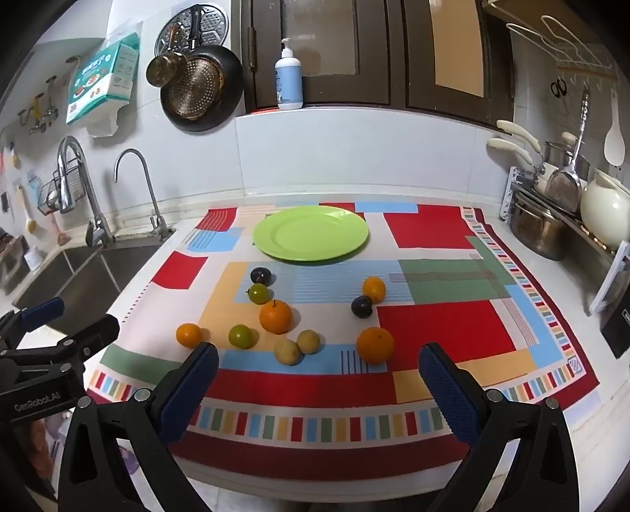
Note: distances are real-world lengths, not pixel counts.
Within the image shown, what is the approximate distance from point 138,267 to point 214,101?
0.410m

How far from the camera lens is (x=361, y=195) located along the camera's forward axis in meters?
0.548

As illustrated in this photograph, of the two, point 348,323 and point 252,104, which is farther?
point 252,104

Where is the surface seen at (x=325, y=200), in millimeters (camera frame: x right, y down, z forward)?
(15, -168, 559)

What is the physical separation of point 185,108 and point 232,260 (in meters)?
0.378

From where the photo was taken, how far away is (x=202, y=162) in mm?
516

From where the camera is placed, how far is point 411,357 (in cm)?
24.5

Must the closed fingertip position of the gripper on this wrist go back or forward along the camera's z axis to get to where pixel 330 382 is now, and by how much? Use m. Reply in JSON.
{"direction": "forward", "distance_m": 0.098}

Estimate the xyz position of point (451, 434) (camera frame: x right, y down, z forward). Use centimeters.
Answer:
(12.5, 15.4, 16.5)

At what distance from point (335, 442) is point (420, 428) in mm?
81

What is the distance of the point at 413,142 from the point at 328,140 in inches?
7.85

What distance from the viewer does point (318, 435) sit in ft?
0.595

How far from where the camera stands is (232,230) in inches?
19.95

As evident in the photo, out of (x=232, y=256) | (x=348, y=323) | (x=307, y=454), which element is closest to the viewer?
(x=307, y=454)

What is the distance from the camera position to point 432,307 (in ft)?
0.995

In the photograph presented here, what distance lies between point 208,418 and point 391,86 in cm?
70.8

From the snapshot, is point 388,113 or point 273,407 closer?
point 273,407

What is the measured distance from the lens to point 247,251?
1.419 ft

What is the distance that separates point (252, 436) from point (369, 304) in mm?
198

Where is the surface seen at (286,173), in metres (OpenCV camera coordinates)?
(-0.077, -0.232, 0.538)

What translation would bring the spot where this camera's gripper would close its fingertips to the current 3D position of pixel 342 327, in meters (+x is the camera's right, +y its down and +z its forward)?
(0.028, 0.031, 0.157)

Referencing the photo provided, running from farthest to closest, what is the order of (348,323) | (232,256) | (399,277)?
1. (232,256)
2. (399,277)
3. (348,323)

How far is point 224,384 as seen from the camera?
0.731 ft

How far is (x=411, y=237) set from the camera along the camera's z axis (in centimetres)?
45.6

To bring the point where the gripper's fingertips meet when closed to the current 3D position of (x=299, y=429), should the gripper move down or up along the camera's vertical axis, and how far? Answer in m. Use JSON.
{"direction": "down", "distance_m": 0.107}

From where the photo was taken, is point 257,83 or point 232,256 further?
point 257,83

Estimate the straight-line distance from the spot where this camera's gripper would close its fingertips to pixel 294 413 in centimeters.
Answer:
12.3
